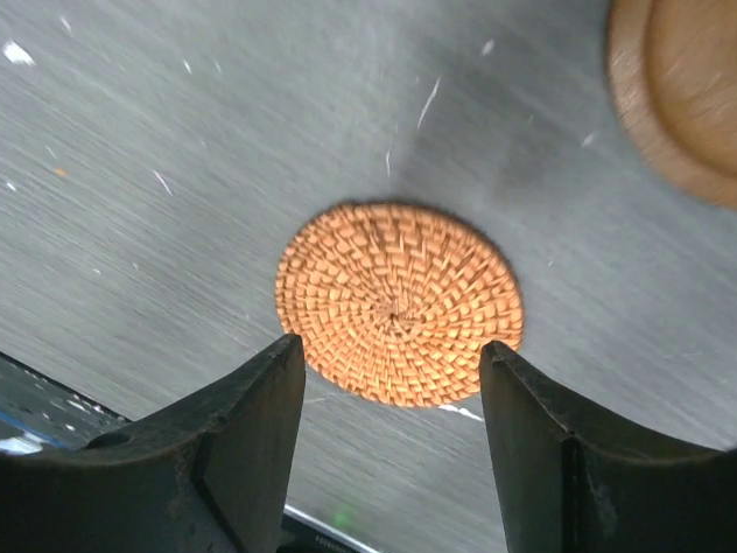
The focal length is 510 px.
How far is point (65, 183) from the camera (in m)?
0.214
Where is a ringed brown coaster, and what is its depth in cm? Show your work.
Location: (398, 294)
Edges: (275, 284), (521, 325)
Apparent size = √((521 − 275)² + (325 − 284)²) = 249 px
True size ≈ 10.6 cm
Distance from the camera = focal length × true size ÷ apparent size = 510 × 10.6 ÷ 249 = 21.7 cm
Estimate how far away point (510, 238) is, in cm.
19.0
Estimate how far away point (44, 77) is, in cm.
18.7
